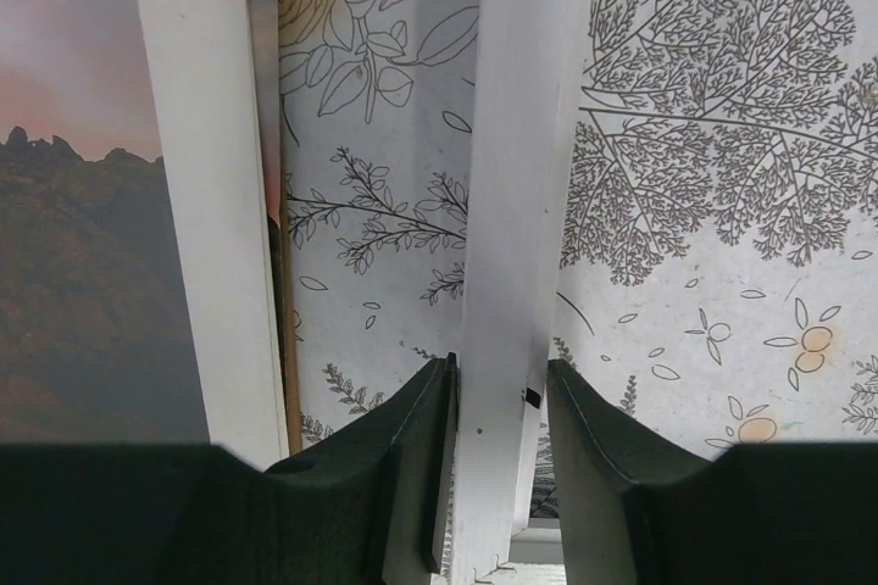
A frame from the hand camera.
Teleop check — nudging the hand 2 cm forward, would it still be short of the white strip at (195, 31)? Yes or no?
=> yes
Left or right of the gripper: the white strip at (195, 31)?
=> left
